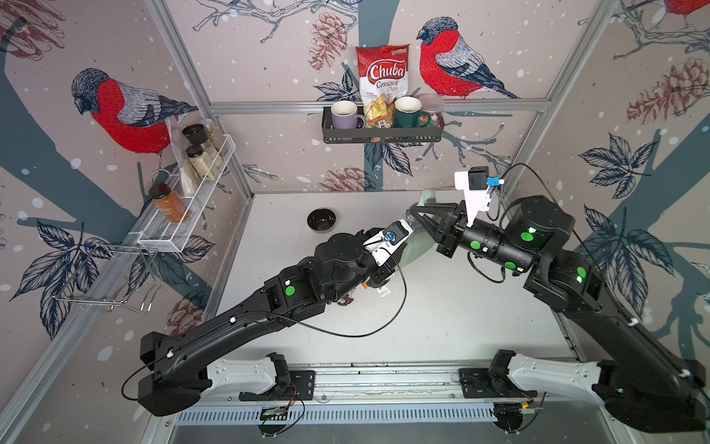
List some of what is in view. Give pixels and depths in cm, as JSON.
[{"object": "white spice jar", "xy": [196, 154], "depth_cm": 76.0}, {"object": "brown spice jar", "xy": [216, 135], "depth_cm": 86.1}, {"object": "orange spice jar", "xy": [167, 201], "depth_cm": 66.3}, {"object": "Chuba cassava chips bag", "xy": [381, 83], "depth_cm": 80.8}, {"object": "green mug", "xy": [408, 113], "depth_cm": 81.2}, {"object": "black bowl", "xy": [318, 218], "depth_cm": 107.6}]
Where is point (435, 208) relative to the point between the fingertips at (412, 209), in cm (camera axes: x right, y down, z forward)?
3.5, -0.2, -2.8
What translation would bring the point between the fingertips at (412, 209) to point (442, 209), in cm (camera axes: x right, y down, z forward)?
4.5, 0.0, -3.7
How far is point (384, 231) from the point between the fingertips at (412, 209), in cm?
8.0
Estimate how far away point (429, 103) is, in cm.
85.6
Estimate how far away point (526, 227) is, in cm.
36.4
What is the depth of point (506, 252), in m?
0.419
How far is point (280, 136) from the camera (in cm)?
107.5
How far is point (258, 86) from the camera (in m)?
0.918
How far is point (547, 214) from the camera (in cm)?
36.4
